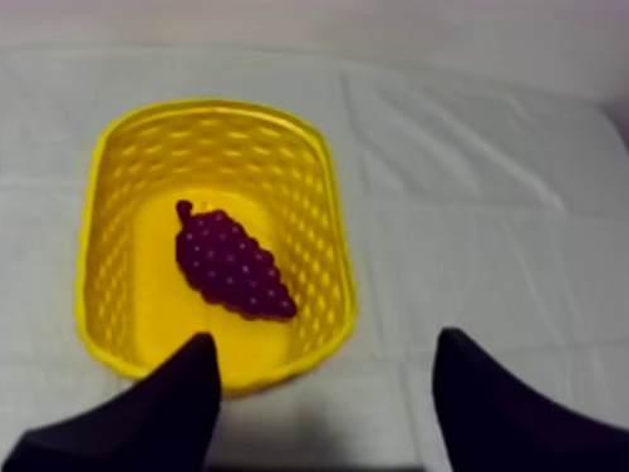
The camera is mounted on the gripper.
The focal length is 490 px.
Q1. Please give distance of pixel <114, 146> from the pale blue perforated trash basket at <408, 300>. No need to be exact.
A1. This photo doesn't show any pale blue perforated trash basket.

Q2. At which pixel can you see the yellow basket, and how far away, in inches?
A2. <338, 240>, 13 in

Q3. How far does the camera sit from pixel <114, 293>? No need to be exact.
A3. The depth is 13 in.

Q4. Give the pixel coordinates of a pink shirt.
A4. There isn't a pink shirt in this view.

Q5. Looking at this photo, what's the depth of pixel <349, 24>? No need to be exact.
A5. Estimated at 20 in.

